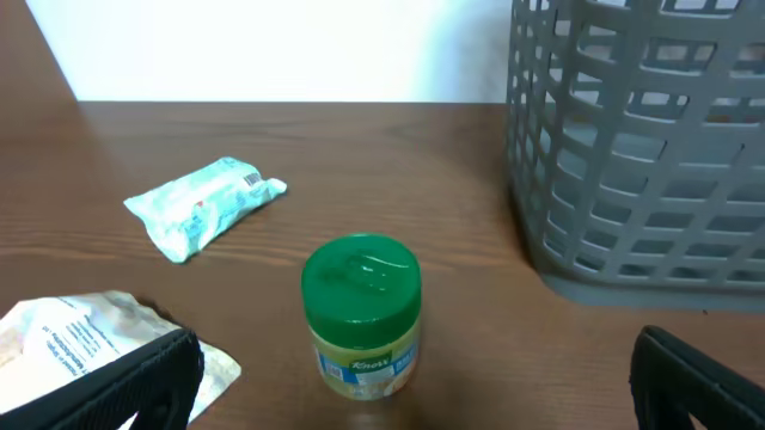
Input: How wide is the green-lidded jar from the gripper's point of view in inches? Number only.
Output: 2.3
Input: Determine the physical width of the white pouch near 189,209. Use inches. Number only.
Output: 2.4
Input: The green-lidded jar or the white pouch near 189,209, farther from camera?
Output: white pouch
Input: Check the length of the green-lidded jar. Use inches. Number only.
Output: 3.9
